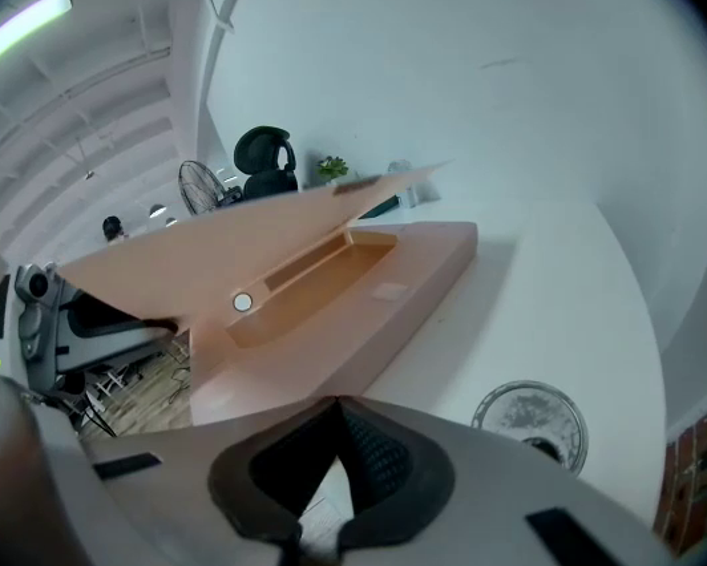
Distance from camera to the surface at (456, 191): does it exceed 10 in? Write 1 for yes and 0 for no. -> 1
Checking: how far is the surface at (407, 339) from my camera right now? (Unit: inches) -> 5.9 in.
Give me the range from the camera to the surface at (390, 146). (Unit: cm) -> 53.6 cm.
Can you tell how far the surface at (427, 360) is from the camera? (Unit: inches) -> 5.3 in.
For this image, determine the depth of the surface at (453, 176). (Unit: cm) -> 46.1 cm.
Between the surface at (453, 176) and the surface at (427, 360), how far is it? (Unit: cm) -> 50.8 cm.
